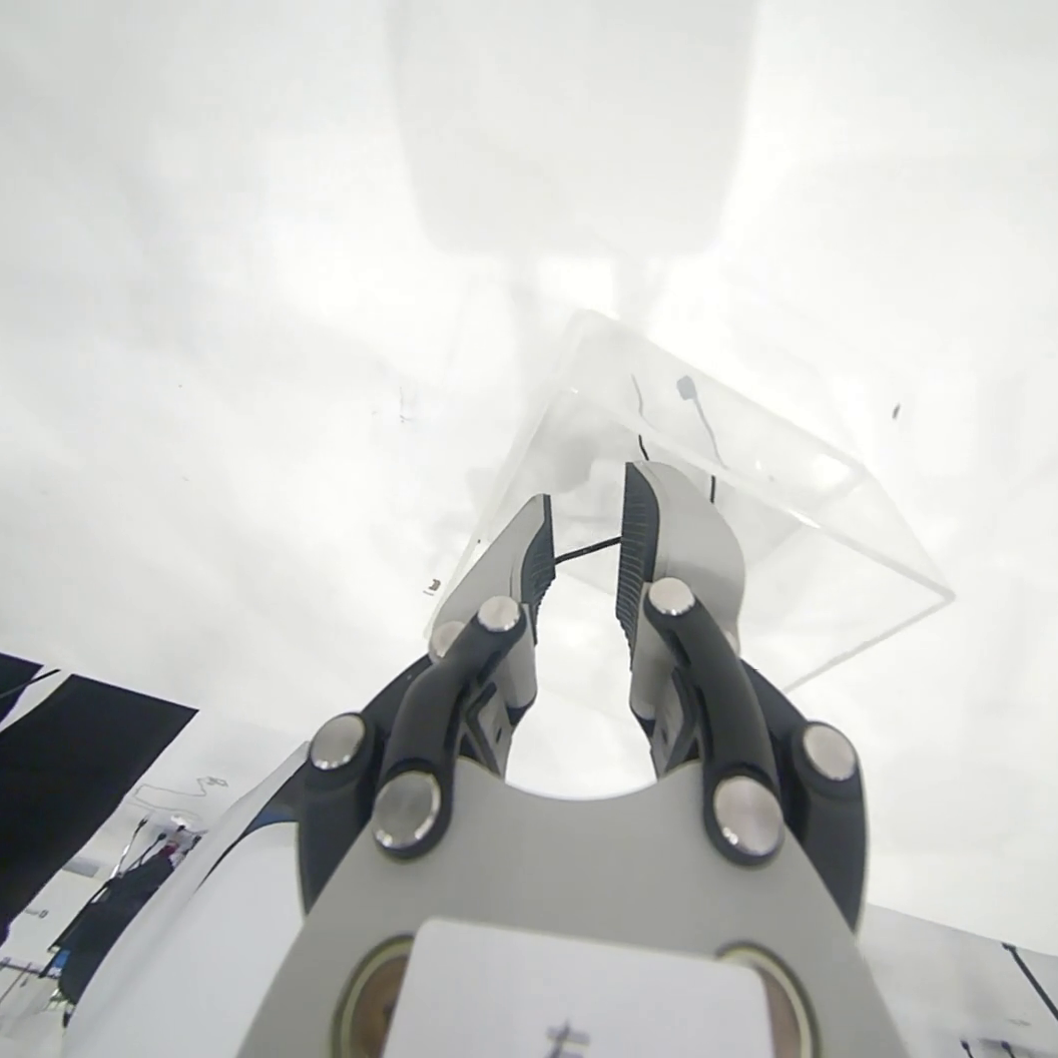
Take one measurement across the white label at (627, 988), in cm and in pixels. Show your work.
Actual size: about 3.7 cm
Edge pixels: (402, 988), (763, 988)
Size in pixels = 763 - 402 = 361 px
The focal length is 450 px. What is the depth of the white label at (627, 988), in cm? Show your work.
Depth = focal length * actual size / size in pixels = 450 * 3.7 / 361 = 4.6 cm
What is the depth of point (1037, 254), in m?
0.088
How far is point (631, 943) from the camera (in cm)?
4.9
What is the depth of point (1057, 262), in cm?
8.8
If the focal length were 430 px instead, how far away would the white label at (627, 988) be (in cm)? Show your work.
Depth = focal length * actual size / size in pixels = 430 * 3.7 / 361 = 4.4 cm
